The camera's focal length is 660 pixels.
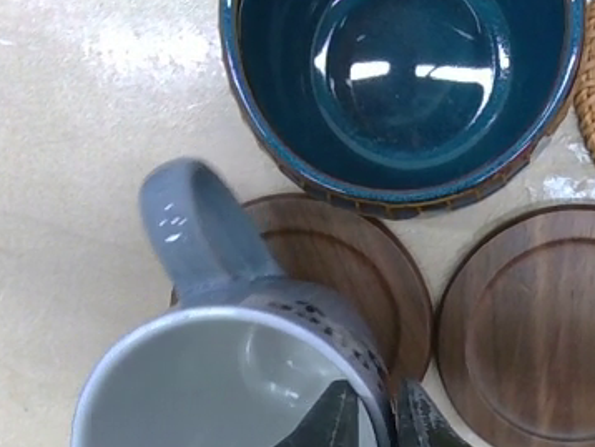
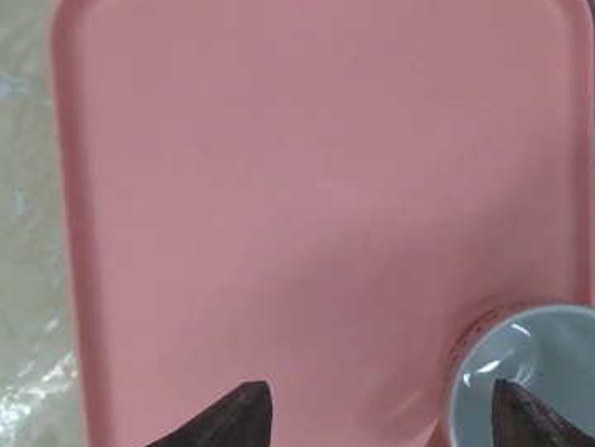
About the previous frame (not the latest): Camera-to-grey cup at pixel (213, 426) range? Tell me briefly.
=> Approximately 17.9 centimetres.
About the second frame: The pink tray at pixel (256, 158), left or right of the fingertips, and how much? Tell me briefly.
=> It's 5.2 centimetres left.
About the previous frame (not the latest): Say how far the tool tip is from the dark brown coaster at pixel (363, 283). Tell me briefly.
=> My estimate: 7.2 centimetres.
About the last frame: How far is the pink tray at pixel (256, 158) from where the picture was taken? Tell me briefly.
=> Approximately 27.5 centimetres.
